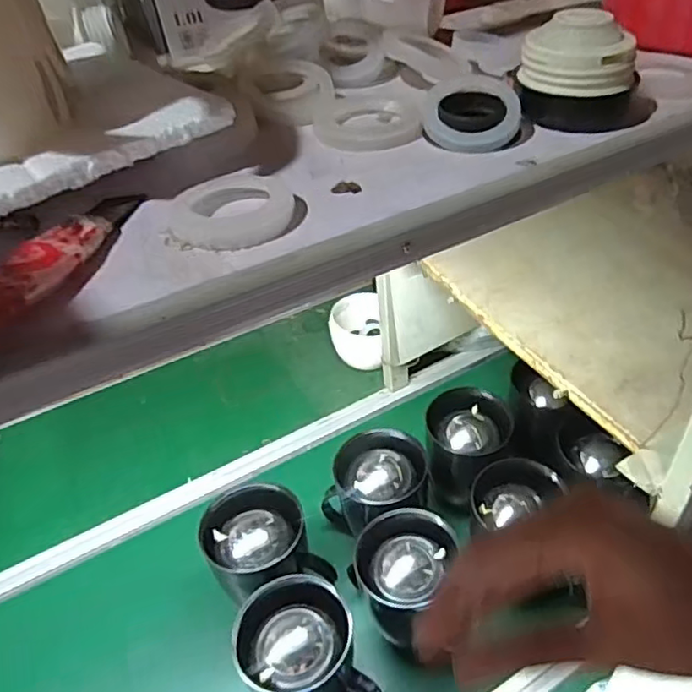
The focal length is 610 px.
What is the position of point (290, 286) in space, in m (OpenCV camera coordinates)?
(-0.023, -0.026, 0.274)

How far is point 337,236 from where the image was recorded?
0.282m

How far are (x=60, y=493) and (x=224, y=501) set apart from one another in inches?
17.91

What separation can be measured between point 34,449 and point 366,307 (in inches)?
25.89

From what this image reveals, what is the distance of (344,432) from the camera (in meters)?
1.133

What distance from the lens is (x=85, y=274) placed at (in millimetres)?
275

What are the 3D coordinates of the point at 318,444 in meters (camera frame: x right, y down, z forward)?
(-0.045, 0.183, 1.119)

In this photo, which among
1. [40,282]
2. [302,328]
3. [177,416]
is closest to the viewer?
[40,282]

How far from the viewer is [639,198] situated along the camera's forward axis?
3.337 ft

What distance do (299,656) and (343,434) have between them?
0.490 metres

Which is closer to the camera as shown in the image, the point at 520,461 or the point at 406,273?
the point at 520,461

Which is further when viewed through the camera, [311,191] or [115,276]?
[311,191]

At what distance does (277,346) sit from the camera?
4.246 ft

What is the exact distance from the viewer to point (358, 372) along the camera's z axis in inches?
48.50

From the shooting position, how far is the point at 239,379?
49.07 inches

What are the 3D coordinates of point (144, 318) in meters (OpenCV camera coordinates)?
(-0.076, -0.010, 0.243)

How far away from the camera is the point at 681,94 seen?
38.6cm

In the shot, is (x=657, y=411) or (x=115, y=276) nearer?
(x=115, y=276)

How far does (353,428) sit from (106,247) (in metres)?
0.880

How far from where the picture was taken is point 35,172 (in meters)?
0.302

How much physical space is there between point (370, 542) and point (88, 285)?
0.563m

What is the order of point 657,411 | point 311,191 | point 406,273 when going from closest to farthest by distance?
point 311,191, point 657,411, point 406,273

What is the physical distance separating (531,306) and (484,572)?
25.76 inches
